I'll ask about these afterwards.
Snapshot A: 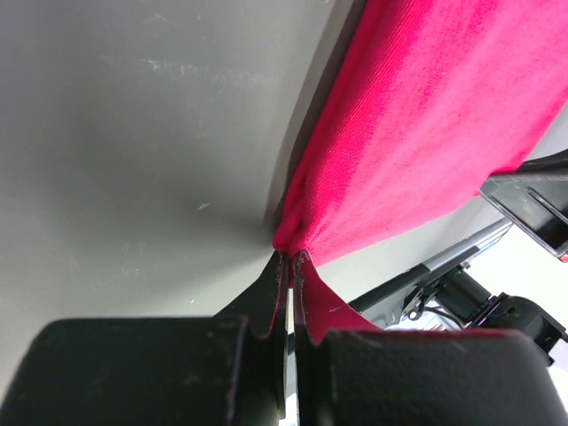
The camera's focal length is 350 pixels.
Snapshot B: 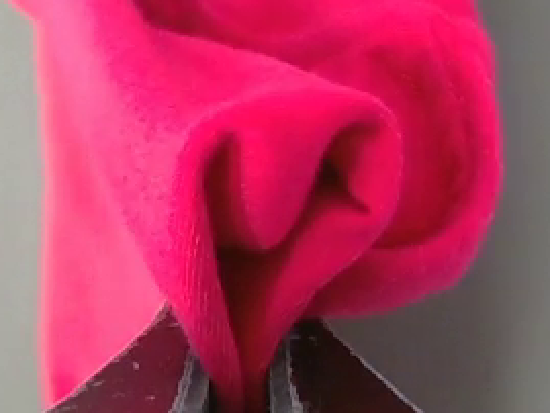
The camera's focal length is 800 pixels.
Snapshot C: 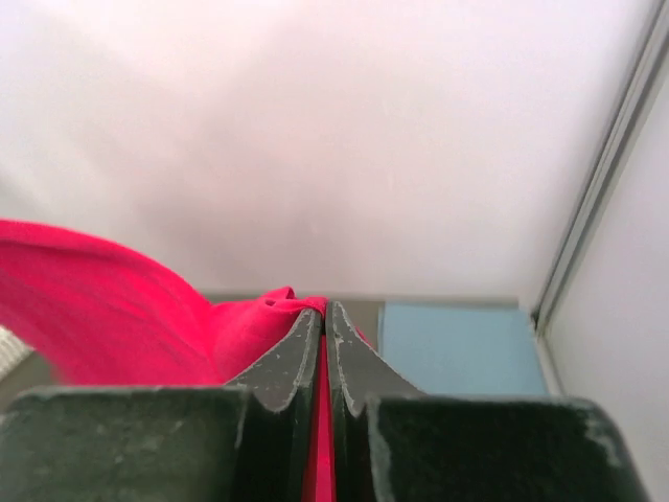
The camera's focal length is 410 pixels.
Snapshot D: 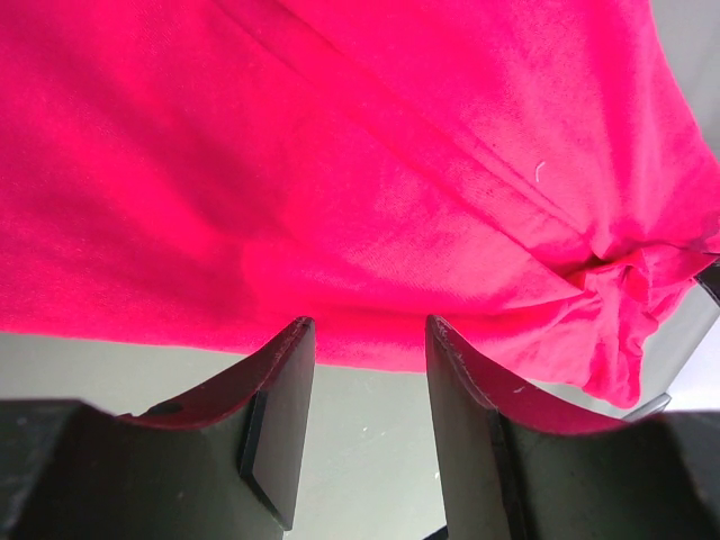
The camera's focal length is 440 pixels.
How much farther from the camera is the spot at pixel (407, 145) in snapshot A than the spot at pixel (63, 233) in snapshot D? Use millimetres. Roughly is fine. 25 millimetres
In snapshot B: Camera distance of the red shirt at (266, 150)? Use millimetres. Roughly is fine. around 112 millimetres
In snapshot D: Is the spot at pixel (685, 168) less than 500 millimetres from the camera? yes
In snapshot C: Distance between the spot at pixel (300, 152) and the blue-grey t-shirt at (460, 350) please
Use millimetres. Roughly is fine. around 411 millimetres
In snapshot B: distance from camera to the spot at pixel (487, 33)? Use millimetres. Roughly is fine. around 255 millimetres
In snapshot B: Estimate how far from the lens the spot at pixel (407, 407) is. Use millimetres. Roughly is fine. around 84 millimetres
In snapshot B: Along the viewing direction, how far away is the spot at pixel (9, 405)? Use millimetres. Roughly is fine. around 342 millimetres
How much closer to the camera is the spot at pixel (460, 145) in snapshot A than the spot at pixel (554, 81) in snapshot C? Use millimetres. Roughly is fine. 339 millimetres
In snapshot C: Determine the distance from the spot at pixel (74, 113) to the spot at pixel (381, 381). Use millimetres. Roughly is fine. around 716 millimetres
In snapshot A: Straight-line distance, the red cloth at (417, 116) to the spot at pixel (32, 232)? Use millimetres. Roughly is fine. around 129 millimetres
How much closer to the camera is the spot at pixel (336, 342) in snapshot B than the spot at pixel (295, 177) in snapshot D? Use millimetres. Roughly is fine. 47 millimetres
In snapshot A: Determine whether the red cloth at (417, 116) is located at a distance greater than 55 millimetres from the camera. yes
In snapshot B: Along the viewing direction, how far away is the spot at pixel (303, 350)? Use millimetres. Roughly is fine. around 101 millimetres
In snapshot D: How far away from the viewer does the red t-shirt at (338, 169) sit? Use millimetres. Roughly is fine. around 160 millimetres
